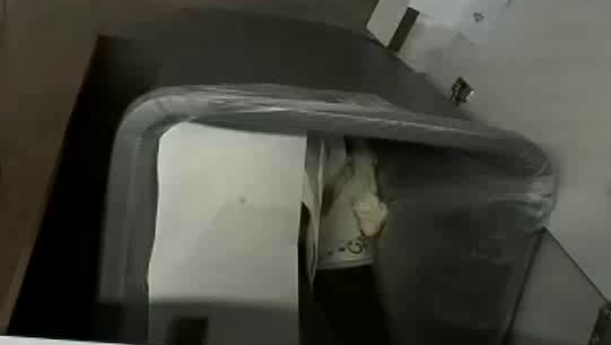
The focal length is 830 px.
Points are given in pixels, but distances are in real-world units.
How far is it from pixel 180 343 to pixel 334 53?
100.4 cm

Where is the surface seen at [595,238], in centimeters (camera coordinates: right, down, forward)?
(24.4, 5.6, 70.6)

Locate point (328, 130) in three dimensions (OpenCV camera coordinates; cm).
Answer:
(1.8, -3.4, 69.9)

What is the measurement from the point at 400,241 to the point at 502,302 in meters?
0.149

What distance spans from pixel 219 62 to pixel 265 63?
0.202 ft

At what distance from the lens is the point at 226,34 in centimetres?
121.3

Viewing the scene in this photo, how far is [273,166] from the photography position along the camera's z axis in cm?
81.4

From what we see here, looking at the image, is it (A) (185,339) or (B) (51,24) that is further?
(B) (51,24)

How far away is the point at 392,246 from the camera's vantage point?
2.987 feet

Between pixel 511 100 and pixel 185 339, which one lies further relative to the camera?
pixel 511 100

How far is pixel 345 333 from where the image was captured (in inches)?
35.06

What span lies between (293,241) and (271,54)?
0.338 meters

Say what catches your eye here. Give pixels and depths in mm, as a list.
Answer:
- bin [282, 100]: 695 mm

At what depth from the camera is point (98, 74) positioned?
106.7 centimetres

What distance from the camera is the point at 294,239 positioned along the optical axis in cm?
85.3

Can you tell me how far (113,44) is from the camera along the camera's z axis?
3.889 ft

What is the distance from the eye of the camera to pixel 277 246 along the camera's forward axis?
844mm
